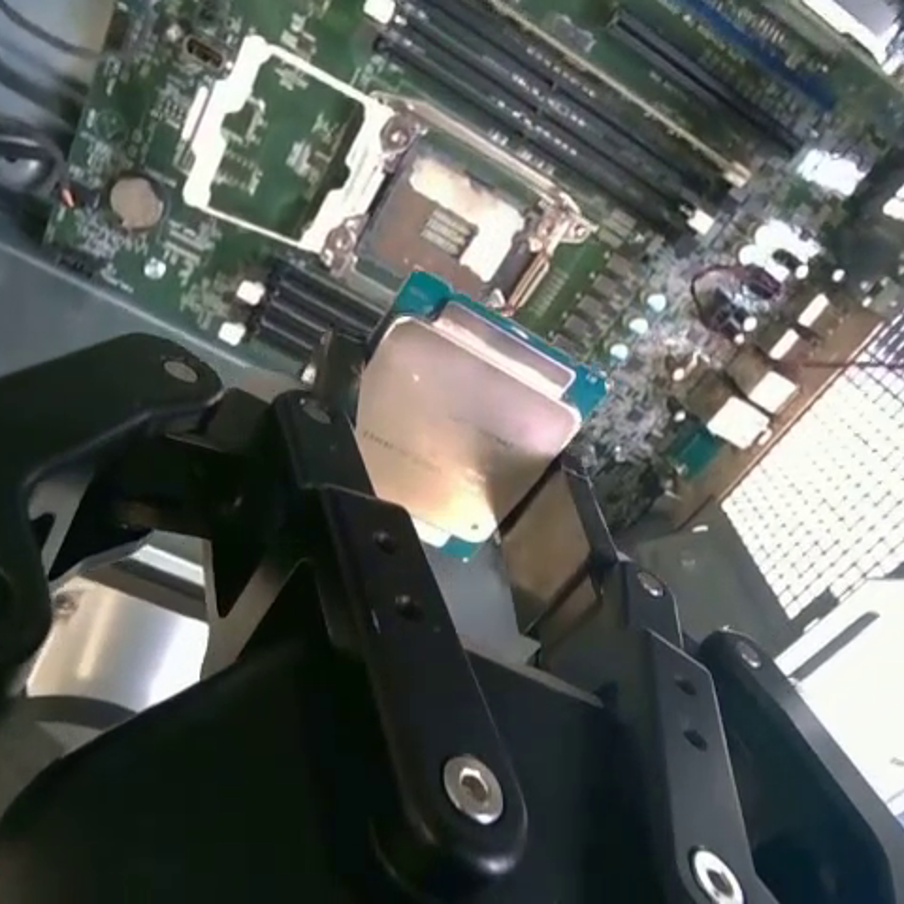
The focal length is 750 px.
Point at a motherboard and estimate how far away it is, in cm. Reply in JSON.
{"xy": [624, 174], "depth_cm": 29.2}
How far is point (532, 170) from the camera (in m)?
0.29
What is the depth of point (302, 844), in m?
0.06
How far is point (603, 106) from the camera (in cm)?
28.0
